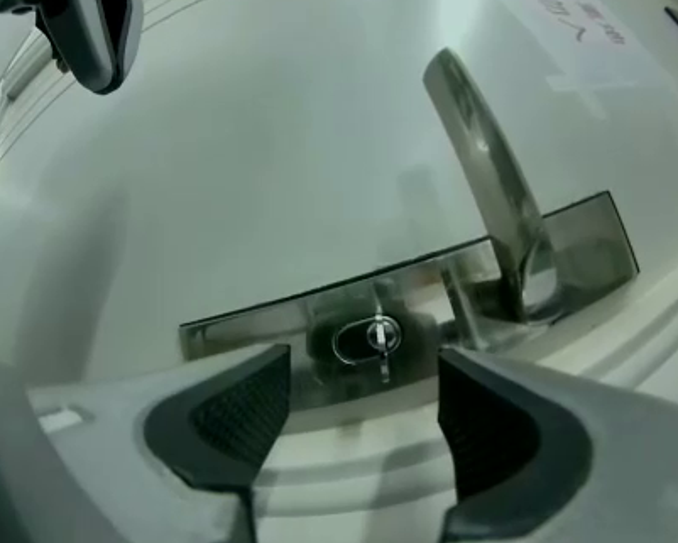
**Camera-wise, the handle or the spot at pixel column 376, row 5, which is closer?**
handle

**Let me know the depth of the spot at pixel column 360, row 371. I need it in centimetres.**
14.0

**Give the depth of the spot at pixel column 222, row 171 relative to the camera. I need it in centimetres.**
17.6

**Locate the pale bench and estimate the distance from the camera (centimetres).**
Not in frame.

